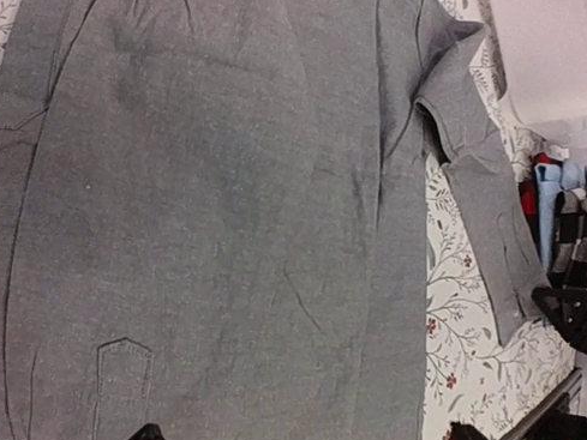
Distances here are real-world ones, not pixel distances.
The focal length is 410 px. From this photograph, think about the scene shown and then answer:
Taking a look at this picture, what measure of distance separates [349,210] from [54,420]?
0.23 meters

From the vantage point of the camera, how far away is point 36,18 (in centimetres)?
17.5

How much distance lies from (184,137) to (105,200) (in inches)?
2.19

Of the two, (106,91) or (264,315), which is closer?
(106,91)

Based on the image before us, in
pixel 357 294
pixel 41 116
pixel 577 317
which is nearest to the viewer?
pixel 41 116

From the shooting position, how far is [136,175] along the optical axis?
20.3cm

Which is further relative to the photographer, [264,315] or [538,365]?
[538,365]

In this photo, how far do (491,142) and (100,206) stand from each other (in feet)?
1.40

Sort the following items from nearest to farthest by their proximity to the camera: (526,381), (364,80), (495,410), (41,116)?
(41,116) → (364,80) → (495,410) → (526,381)

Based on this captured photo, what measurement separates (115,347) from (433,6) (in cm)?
44.6

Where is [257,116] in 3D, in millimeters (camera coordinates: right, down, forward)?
(-22, -62, 240)

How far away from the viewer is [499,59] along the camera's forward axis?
0.49 m

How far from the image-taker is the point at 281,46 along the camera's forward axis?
0.24 meters

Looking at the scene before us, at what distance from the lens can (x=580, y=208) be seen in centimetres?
43.4

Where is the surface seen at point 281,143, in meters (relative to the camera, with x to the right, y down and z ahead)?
(-0.007, -0.047, 0.247)

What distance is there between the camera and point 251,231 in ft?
0.78

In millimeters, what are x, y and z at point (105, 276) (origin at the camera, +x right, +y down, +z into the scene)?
(-96, 28, 192)

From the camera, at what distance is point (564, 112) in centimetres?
40.3

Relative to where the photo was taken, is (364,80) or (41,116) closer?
(41,116)

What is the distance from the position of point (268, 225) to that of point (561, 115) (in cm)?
39.8

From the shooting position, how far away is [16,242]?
6.61 inches

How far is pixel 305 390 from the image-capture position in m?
0.25

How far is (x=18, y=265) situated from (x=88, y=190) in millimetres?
52
